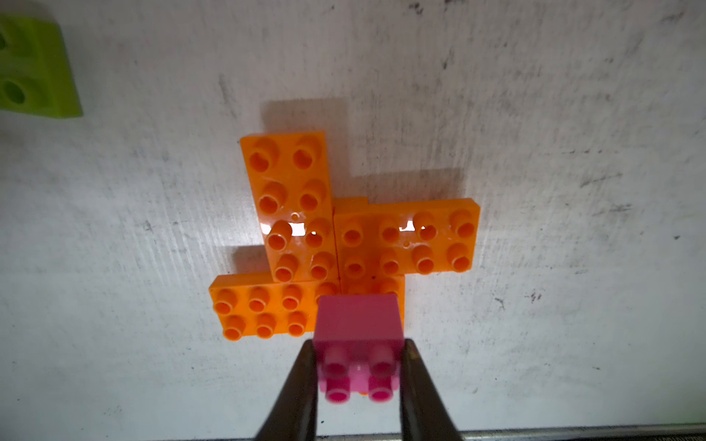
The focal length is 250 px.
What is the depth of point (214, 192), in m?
0.121
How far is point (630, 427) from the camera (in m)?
0.217
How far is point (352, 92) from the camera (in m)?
0.108
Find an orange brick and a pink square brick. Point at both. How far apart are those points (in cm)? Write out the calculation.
Orange brick: at (285, 160), depth: about 9.7 cm
Pink square brick: at (359, 334), depth: about 9.3 cm
Gap across the image: about 6.8 cm
Depth gap = 9.7 - 9.3 = 0.4 cm
Straight-line distance = sqrt(gap across the image^2 + depth gap^2) = sqrt(6.8^2 + 0.4^2) = 6.8 cm
